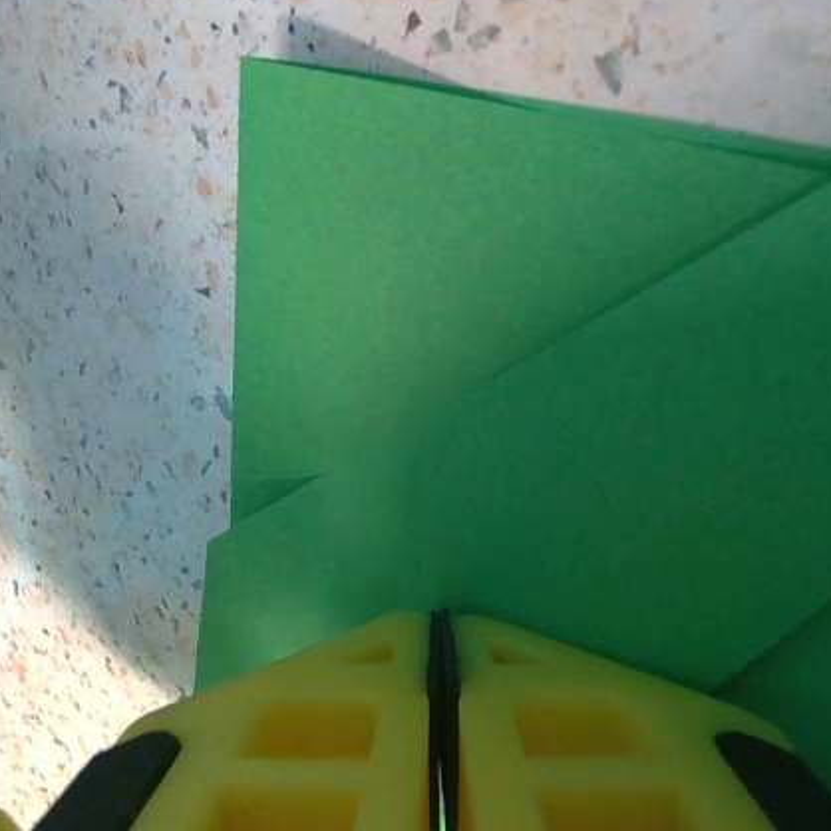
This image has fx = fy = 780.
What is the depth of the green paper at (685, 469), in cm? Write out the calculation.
Real size ≈ 3.1 cm
Endpoints: (599, 317), (780, 637)
Size in pixels = √((780 − 599)² + (637 − 317)²) = 368 px
Distance = focal length × real size ÷ size in pixels = 780 × 3.1 ÷ 368 = 6.6 cm
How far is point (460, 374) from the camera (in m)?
0.083
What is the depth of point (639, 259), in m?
0.068
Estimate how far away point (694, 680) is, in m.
0.072
